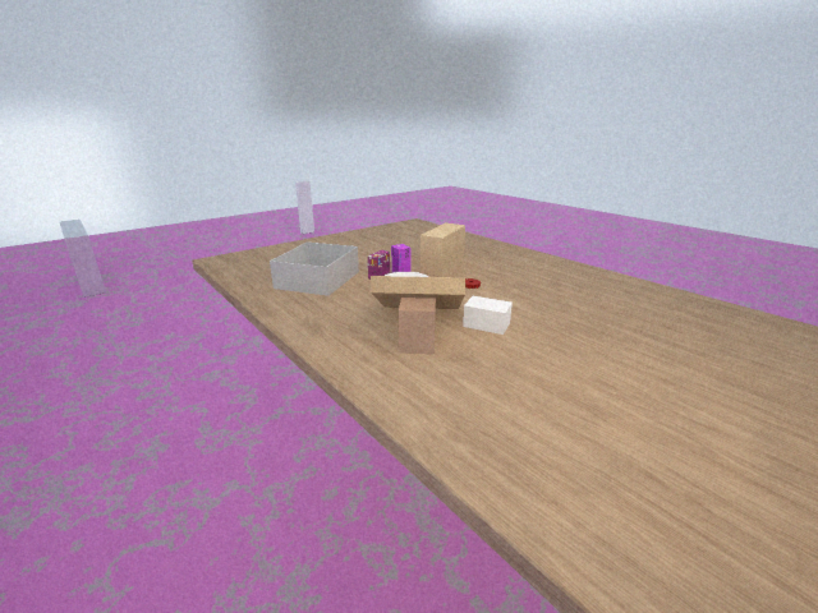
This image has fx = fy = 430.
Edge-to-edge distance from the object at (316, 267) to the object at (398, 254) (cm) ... 9.3 cm
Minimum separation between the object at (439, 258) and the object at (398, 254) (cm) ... 4.3 cm
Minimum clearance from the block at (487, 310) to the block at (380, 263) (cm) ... 28.2 cm
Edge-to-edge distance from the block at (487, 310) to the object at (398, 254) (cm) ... 24.0 cm
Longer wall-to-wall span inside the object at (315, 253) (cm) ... 16.1 cm
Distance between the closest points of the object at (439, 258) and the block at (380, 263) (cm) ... 7.5 cm
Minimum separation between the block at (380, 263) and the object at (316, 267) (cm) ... 4.2 cm
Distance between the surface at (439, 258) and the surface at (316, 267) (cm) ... 29.7 cm
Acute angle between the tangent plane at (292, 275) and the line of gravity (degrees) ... 0°
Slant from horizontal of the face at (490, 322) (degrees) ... 90°
